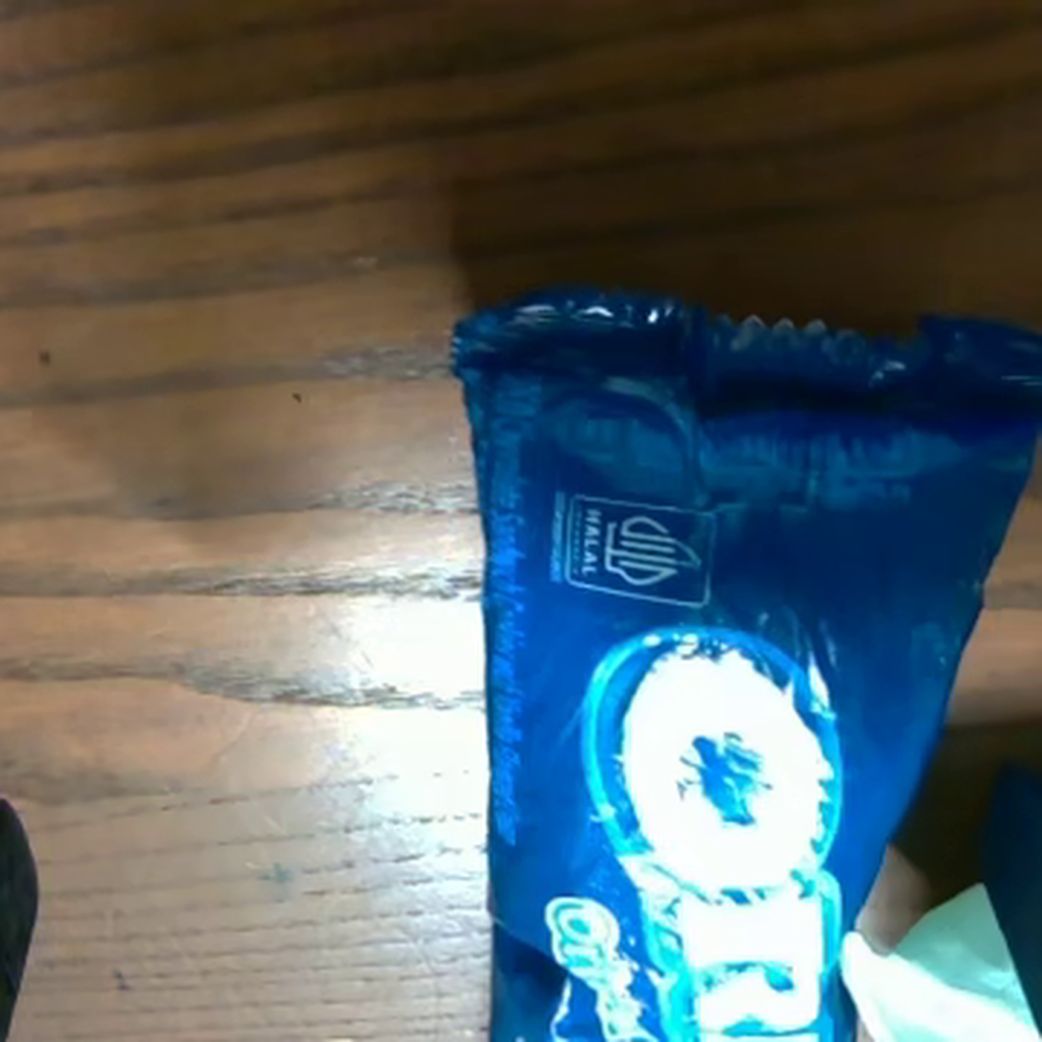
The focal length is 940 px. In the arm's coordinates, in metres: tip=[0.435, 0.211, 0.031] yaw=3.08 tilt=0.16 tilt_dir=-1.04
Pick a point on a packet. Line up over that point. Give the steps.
Packet: pixel (727, 722)
Spot straight below the gripper: (496, 763)
Error right in the image ≈ 0.025 m
Error up in the image ≈ 0.012 m
Image right, in the arm's axes = (cos(yaw), sin(yaw)) = (cos(3.08), sin(3.08)) = (-0.998, 0.062)
Image up, in the arm's axes = (-sin(yaw), cos(yaw)) = (-0.062, -0.998)
Move = error right × image right + error up × image up = 0.025 × (-0.998, 0.062) + 0.012 × (-0.062, -0.998) = (-0.026, -0.010) m
Goal = tip + move = (0.435, 0.211) + (-0.026, -0.010) = (0.409, 0.201) m
Distance to move = √((-0.026)² + (-0.010)²) = 0.028 m
Lined up before moving (within 0.02 m)? 0.028 ≥ 0.02, so no
